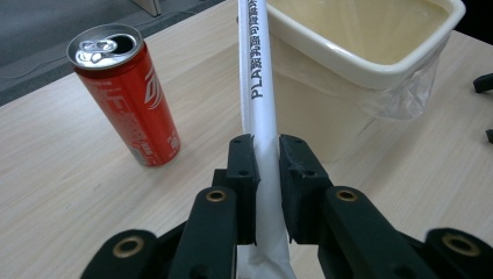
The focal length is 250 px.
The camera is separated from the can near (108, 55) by 18.5 cm.
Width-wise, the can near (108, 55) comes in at 5.3 cm.
